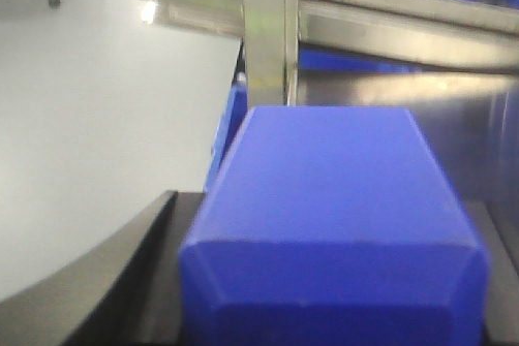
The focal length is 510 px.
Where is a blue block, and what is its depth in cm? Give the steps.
Position in the image: (332, 254)
Endpoints: (182, 247), (484, 250)
Size in the image = sqrt((484 - 182)**2 + (250 - 247)**2) = 302 px
True size ~ 4.1 cm
Distance from the camera = focal length * true size / size in the image = 510 * 4.1 / 302 = 6.9 cm
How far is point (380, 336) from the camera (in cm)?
6.9
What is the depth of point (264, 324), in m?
0.068
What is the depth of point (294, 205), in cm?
8.1
